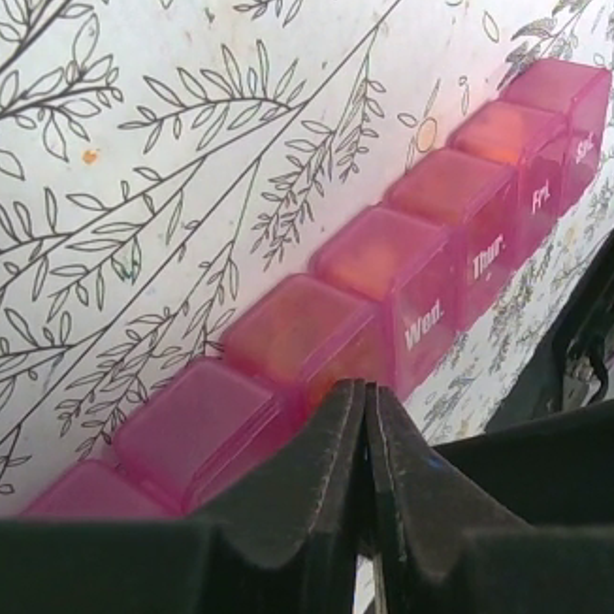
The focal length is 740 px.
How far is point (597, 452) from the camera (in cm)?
13.8
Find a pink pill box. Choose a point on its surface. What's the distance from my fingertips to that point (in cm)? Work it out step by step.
Where the fingertips would meet: at (360, 397), depth ≈ 14.9 cm
Pink pill box: at (454, 189), depth ≈ 17.5 cm
Ahead = object depth - fingertip depth = 17.5 - 14.9 = 2.6 cm
Right of the fingertips ≈ 2.2 cm
Down from the fingertips ≈ -4.6 cm
Distance = √(ahead² + right² + down²) = √(2.6² + 2.2² + (-4.6)²) = 5.7 cm
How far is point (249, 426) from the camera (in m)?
0.134
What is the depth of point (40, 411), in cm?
11.8
